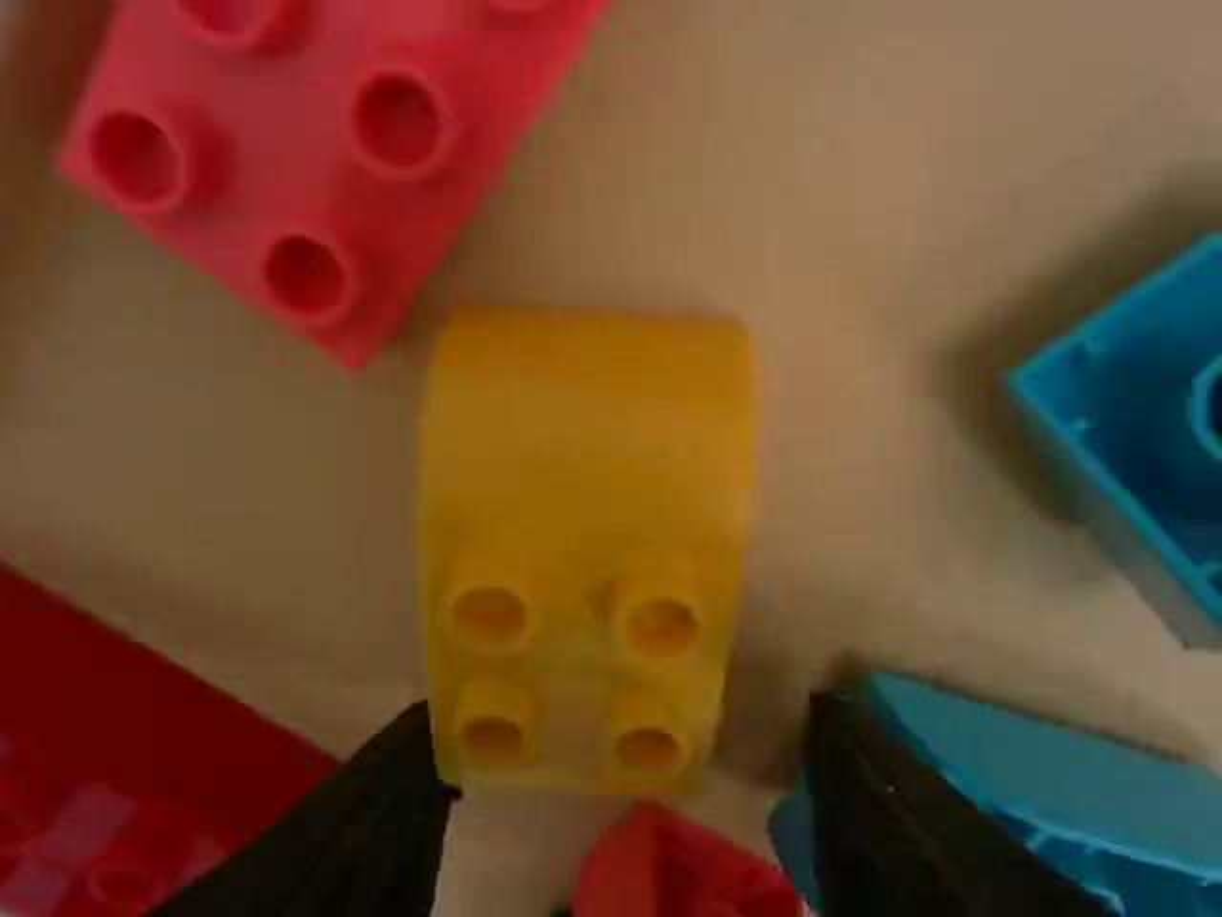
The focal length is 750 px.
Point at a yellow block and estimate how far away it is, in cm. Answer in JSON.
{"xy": [583, 554], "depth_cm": 7.2}
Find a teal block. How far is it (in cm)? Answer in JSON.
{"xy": [1146, 423], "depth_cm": 7.2}
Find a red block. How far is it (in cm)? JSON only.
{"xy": [327, 155], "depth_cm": 6.8}
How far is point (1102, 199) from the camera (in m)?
0.08
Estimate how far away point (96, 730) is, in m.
0.09
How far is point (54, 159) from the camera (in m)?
0.08
